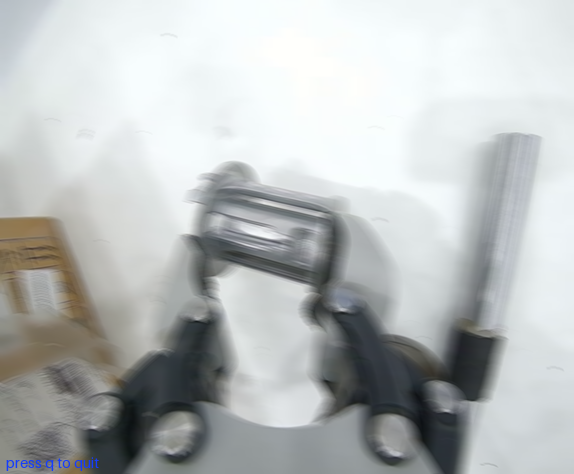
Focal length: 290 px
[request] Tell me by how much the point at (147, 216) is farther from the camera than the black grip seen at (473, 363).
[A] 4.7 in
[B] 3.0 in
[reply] A
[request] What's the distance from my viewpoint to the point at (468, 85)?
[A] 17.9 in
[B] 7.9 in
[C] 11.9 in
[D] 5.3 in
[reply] D
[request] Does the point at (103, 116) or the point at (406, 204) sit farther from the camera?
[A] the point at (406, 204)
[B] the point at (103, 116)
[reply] B
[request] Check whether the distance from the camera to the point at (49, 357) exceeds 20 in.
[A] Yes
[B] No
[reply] B
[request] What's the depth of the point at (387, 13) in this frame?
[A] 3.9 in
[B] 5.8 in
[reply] B
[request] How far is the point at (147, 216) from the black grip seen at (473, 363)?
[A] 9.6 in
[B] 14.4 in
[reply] A
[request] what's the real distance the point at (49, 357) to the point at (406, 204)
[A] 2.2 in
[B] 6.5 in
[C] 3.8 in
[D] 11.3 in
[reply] D
